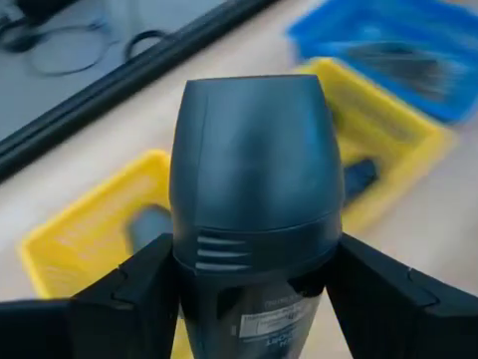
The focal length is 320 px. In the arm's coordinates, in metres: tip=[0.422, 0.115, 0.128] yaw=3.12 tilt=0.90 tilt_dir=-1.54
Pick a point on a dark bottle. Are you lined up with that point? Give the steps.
Dark bottle: at (257, 189)
Going straight down, the gripper lands at: (253, 239)
Offset right in the image ≈ 0.000 m
Offset up in the image ≈ -0.004 m
Image right, in the arm's axes = (cos(yaw), sin(yaw)) = (cos(3.12), sin(3.12)) = (-1.000, 0.022)
Image up, in the arm's axes = (-sin(yaw), cos(yaw)) = (-0.022, -1.000)
Move = offset right × image right + offset up × image up = 0.000 × (-1.000, 0.022) + (-0.004) × (-0.022, -1.000) = (0.000, 0.004) m
Goal = tip + move = (0.422, 0.115) + (0.000, 0.004) = (0.422, 0.119) m
Length of the move = √(0.000² + 0.004²) = 0.004 m
Lined up (within 0.02 m)? 0.004 < 0.02, so yes
